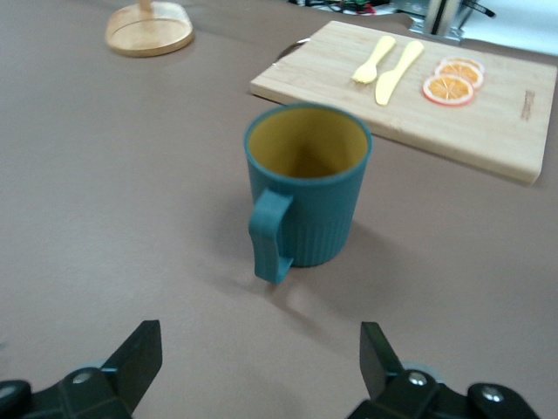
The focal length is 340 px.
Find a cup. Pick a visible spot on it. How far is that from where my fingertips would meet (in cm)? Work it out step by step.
Where the fingertips would meet: at (260, 341), depth ≈ 16.4 cm
Cup: at (307, 188), depth ≈ 19.8 cm
Ahead = object depth - fingertip depth = 19.8 - 16.4 = 3.4 cm
Right of the fingertips ≈ 2.5 cm
Down from the fingertips ≈ -7.7 cm
Total distance = sqrt(ahead^2 + right^2 + down^2) = sqrt(3.4^2 + 2.5^2 + (-7.7)^2) = 8.8 cm
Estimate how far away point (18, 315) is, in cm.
24.1
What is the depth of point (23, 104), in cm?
42.9
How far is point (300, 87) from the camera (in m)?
0.414
